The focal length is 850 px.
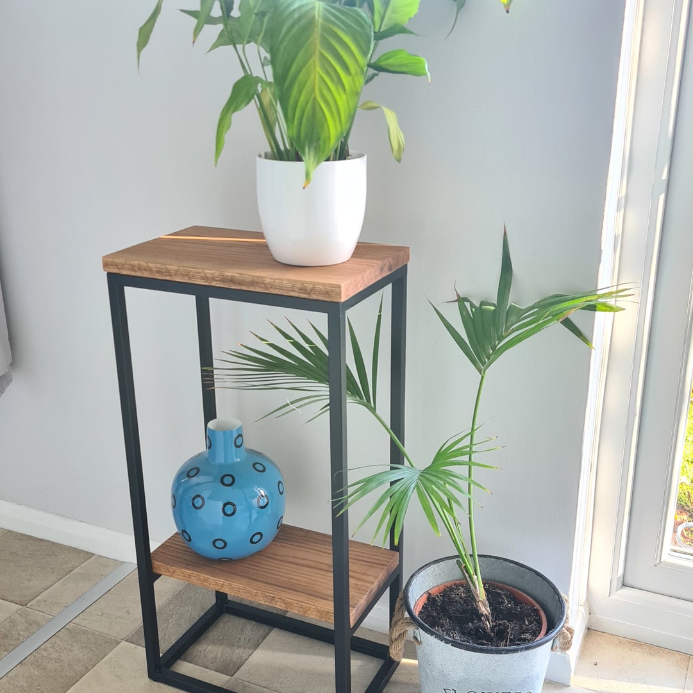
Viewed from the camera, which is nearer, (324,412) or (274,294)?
(274,294)

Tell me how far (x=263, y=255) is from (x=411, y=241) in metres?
0.30

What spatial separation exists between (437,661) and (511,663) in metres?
0.12

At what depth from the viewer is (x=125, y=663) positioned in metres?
1.73

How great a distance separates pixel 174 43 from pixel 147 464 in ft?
3.08

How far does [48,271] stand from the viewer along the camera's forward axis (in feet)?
6.33

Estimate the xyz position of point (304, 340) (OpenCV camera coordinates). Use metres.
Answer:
(-0.07, -0.01, 1.45)

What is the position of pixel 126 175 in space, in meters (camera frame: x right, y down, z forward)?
(-0.46, -0.36, 1.76)

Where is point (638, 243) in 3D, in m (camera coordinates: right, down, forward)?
(0.52, -0.18, 1.53)

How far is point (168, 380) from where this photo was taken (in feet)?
6.16

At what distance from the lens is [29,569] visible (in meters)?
2.04

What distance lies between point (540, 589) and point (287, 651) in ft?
1.83

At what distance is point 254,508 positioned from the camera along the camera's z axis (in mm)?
1535

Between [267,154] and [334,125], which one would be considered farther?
[267,154]

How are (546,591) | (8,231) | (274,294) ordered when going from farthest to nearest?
(8,231), (546,591), (274,294)

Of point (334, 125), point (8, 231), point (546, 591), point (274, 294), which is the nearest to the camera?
point (334, 125)

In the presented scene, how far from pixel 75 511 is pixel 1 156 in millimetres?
880

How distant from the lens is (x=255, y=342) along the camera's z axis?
5.72 ft

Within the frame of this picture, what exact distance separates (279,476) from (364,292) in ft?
1.51

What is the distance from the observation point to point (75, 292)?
1.92 meters

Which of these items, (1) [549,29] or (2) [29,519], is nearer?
(1) [549,29]

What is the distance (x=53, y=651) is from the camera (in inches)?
69.3

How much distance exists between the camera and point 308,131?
3.44 ft
